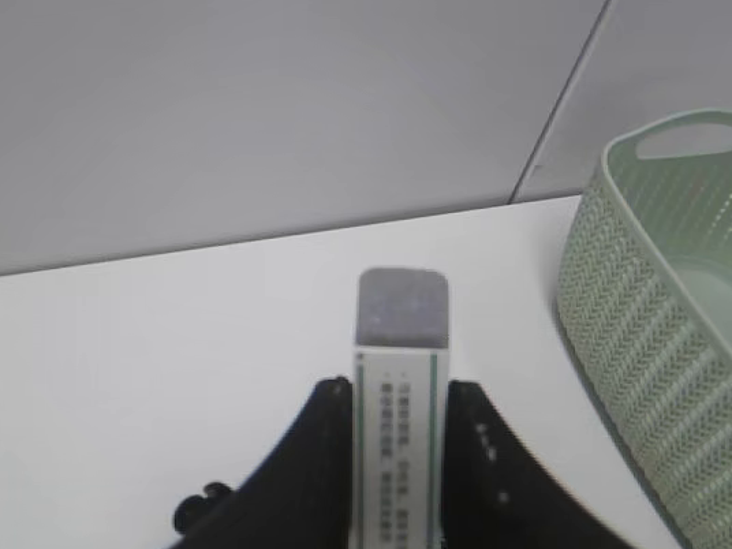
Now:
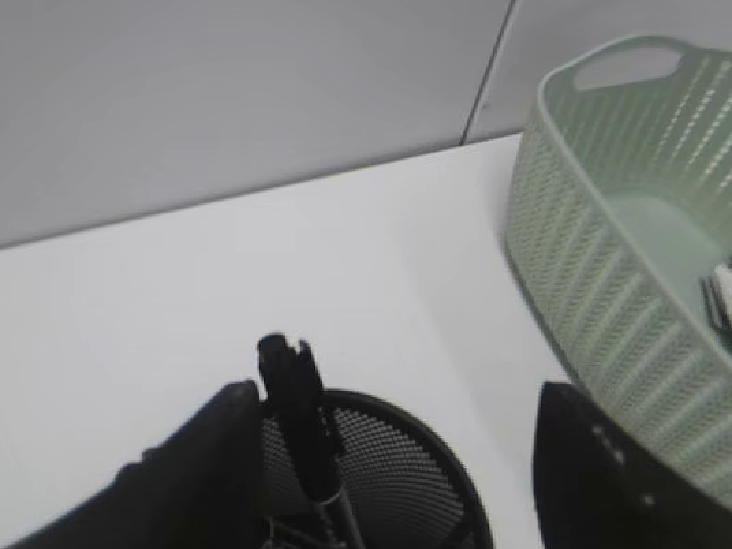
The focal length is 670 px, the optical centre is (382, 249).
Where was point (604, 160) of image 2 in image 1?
[658, 231]
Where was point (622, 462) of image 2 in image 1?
on the gripper
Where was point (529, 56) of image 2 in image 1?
[587, 123]
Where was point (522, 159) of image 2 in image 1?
[581, 222]
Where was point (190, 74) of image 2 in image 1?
[260, 116]
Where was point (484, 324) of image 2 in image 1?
[532, 389]
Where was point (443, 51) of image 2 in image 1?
[504, 111]
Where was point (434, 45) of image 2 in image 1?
[497, 105]
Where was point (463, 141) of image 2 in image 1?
[512, 199]
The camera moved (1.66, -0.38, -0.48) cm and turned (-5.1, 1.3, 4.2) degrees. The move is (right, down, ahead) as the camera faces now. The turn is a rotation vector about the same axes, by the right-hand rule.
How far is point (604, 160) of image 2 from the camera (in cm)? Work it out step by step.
Same point in image 1: (658, 231)
Lens distortion: small
Without the rotation = (658, 231) rotated by (5.1, -1.3, -4.2) degrees = (638, 152)
Shift in x = 638 - 604 = 34 px
Pixels from centre = 638 - 382 = 256 px
Depth = (focal length * move right - pixels from centre * move ahead) / shift = (670 * 1.66 - 256 * (-0.48)) / 34 = (1112.2 - (-122.88)) / 34 = 1235.08 / 34 = 36.3 cm
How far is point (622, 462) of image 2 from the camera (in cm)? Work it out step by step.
Same point in image 1: it moves with the camera, so can't triangulate
Depth by eye ~ 8.9 cm
